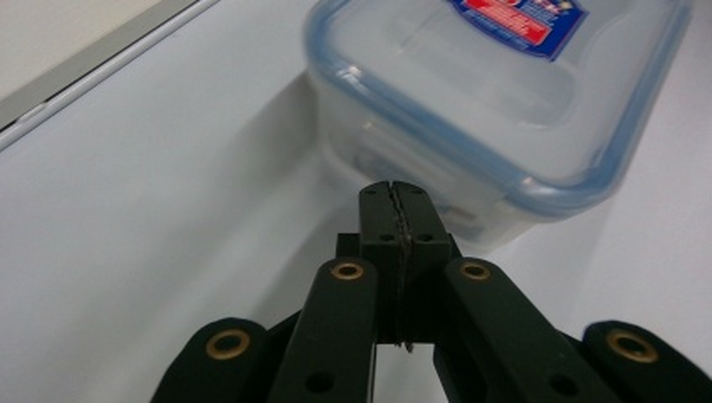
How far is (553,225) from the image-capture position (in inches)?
5.42

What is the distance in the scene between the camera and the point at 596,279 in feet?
0.425

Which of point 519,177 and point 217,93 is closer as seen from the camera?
point 519,177

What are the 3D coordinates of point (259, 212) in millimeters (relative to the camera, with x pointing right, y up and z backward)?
(-34, -4, -128)

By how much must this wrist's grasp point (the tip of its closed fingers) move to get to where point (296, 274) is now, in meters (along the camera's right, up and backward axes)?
(-0.029, -0.016, -0.006)

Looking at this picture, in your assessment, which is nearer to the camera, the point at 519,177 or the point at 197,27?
the point at 519,177

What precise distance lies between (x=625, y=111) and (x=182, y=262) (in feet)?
0.455

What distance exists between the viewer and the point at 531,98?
9.7 cm

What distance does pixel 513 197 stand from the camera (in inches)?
3.41

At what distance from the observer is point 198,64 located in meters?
0.154

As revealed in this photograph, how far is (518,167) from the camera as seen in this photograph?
8.7 centimetres

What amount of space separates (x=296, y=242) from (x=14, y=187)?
0.318 feet

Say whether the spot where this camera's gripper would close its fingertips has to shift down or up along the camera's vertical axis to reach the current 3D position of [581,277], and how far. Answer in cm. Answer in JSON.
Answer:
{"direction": "down", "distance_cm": 2.0}

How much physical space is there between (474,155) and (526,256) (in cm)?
6.3

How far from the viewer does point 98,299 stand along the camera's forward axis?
109 mm

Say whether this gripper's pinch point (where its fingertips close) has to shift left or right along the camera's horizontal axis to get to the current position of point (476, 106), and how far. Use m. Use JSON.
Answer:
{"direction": "right", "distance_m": 0.021}

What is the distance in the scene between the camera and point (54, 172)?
126 millimetres

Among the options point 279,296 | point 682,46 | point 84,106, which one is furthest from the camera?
point 682,46

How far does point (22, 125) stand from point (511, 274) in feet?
0.597

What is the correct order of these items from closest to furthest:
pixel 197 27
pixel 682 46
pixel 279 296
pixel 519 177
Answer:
1. pixel 519 177
2. pixel 279 296
3. pixel 197 27
4. pixel 682 46

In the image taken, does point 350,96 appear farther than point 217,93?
No

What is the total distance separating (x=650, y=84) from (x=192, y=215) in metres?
0.149

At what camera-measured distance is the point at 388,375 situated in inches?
4.28

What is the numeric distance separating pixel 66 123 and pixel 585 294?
0.651 ft

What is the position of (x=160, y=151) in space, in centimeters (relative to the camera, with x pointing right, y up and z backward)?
(-7.2, 1.8, -13.4)

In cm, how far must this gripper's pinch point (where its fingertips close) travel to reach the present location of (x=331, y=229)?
2.3

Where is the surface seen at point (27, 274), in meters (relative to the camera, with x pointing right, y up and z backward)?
(-0.100, -0.022, -0.110)
